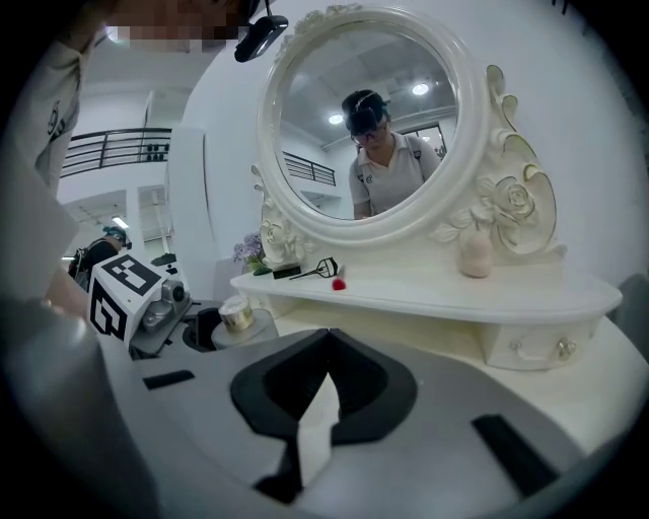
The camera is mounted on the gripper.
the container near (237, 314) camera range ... 0.12 m
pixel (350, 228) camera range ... 0.28 m
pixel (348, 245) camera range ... 0.29 m
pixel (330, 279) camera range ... 0.27 m
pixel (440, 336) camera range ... 0.19 m
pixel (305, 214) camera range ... 0.33 m
